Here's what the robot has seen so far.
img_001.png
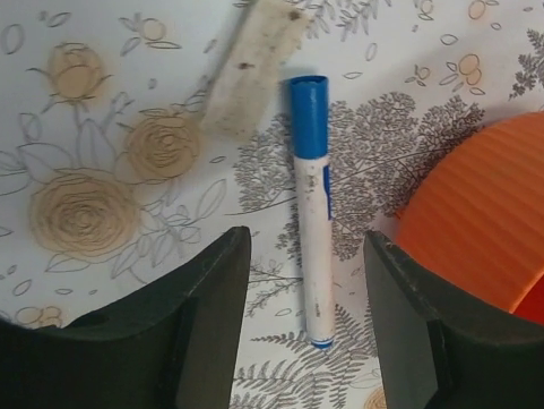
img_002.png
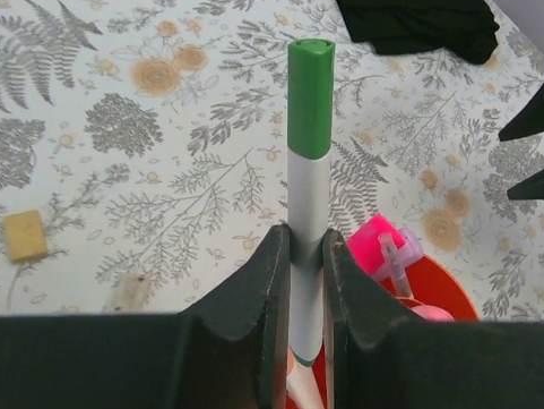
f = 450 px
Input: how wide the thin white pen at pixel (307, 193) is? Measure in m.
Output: Approx. 0.013 meters
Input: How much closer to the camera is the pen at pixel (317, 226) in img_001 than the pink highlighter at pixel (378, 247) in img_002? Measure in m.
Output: 0.070 meters
